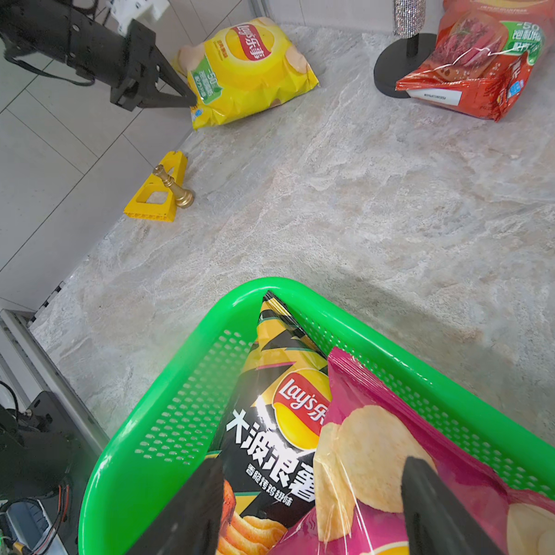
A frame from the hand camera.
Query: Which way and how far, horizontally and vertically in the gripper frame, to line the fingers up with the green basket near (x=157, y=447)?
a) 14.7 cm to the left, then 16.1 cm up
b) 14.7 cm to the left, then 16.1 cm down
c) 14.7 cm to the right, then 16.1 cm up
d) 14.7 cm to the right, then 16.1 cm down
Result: b
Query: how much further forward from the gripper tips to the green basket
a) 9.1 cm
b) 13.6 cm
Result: b
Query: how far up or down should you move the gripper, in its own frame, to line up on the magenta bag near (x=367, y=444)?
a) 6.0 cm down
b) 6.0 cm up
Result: a
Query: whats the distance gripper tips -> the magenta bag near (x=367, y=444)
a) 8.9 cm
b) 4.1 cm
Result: a
